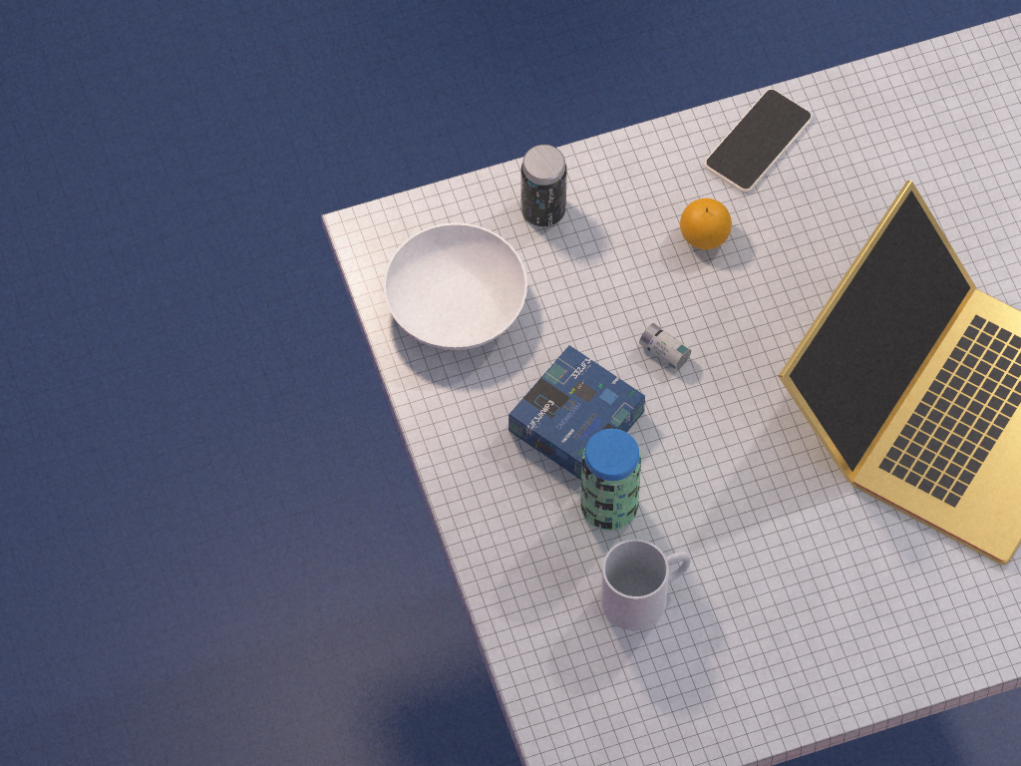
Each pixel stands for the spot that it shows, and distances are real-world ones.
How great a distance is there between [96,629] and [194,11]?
3.663 ft

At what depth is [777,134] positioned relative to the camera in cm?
532.6

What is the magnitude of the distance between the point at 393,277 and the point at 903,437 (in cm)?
69.6

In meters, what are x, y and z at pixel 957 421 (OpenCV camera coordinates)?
(0.576, 0.049, 5.111)

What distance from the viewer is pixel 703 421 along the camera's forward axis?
5.12 m

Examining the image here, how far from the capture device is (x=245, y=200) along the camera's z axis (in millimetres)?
6300

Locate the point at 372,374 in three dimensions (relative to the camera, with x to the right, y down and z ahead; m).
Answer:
(-0.214, -0.013, 6.149)

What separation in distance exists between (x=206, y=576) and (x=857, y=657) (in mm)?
1354

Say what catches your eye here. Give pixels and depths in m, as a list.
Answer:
- laptop (919, 384): 5.138 m
- bowl (455, 285): 5.217 m

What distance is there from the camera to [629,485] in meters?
4.95

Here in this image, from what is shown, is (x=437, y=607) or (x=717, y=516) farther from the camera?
(x=437, y=607)

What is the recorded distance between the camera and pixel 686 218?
5.21 m

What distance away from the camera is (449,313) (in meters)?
5.20

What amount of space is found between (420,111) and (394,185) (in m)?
0.14

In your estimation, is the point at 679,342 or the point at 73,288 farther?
the point at 73,288

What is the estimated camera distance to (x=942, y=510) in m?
5.05

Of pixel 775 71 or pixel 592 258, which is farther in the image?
pixel 775 71

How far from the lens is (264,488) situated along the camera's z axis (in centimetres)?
605.3
